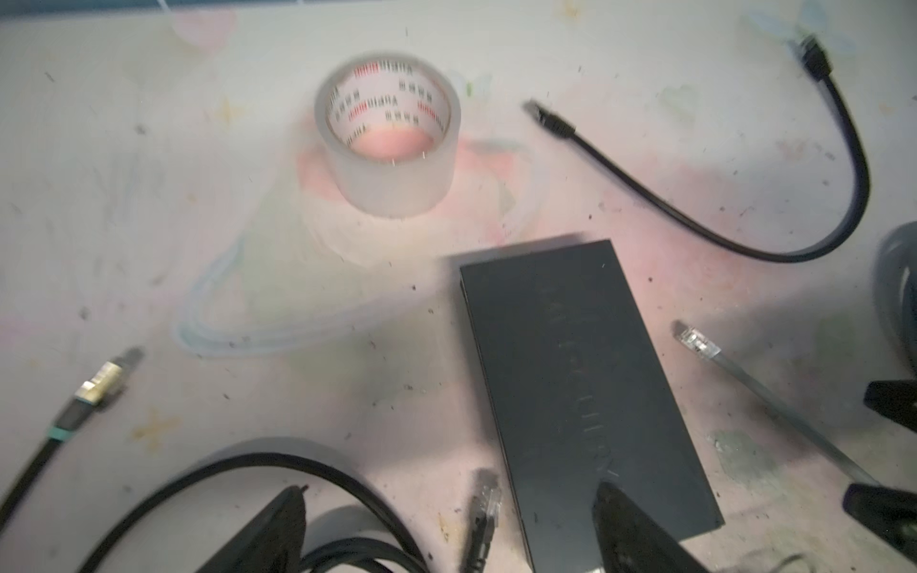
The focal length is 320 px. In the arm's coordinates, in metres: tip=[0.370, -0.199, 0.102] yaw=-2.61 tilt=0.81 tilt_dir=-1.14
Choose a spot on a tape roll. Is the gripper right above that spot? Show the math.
Tape roll: at (387, 134)
Going straight down, the gripper lands at: (425, 466)
Gap right in the image ≈ -0.035 m
Gap up in the image ≈ 0.229 m
Image right, in the arm's axes = (cos(yaw), sin(yaw)) = (cos(-2.61), sin(-2.61)) = (-0.862, -0.507)
Image up, in the arm's axes = (-sin(yaw), cos(yaw)) = (0.507, -0.862)
Move = gap right · image right + gap up · image up = -0.035 · (-0.862, -0.507) + 0.229 · (0.507, -0.862) = (0.146, -0.180) m
Target = tip + move = (0.370, -0.199) + (0.146, -0.180) = (0.516, -0.379) m
Distance to move = √(0.146² + (-0.180)²) = 0.232 m
Lined up (within 0.02 m)? 0.232 ≥ 0.02, so no
